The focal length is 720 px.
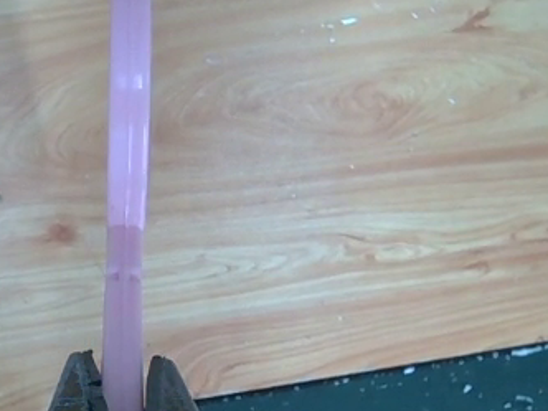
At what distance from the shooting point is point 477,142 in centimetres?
45.9

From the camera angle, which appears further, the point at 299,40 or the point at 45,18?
the point at 299,40

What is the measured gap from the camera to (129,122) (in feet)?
0.54

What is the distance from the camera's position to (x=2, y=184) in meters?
0.38

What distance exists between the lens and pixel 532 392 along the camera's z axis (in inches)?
19.71

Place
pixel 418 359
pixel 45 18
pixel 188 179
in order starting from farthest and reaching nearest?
pixel 418 359, pixel 188 179, pixel 45 18

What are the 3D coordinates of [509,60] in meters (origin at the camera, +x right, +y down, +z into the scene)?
(0.132, -0.082, 0.455)

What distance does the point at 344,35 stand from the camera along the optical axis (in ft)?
1.39

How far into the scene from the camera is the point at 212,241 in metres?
0.42

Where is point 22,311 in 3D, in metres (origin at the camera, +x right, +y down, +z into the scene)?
(-0.145, 0.060, 0.391)

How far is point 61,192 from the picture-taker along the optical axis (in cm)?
38.8

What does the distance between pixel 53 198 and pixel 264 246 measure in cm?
12.7

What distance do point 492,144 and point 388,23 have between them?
0.322ft

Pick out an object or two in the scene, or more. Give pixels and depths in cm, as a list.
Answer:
- pink brush (129,127): 16.3 cm

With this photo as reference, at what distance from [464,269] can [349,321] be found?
0.08 meters

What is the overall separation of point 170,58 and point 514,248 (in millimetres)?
245

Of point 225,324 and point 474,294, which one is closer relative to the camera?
point 225,324

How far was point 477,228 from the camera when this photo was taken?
46.9cm
